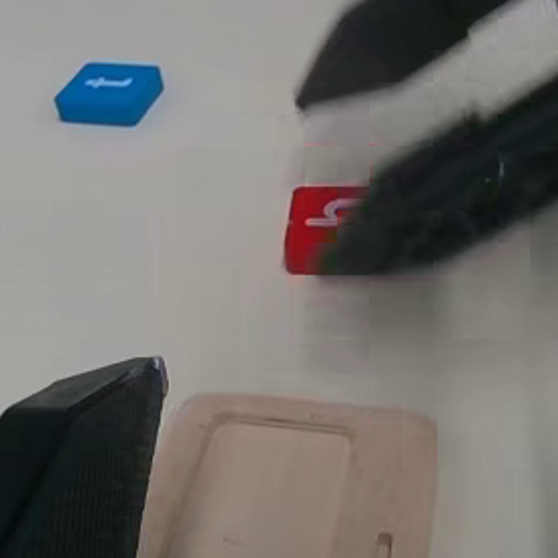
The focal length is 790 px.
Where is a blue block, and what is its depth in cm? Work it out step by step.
Location: (113, 95)
Endpoints: (61, 91), (157, 97)
Size in pixels = √((157 − 61)² + (97 − 91)²) = 96 px
Real size ≈ 3.5 cm
Distance from the camera = focal length × real size / size in pixels = 790 × 3.5 / 96 = 28.8 cm
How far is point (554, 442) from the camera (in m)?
0.181
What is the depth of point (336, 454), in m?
0.173
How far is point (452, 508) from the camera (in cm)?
16.8
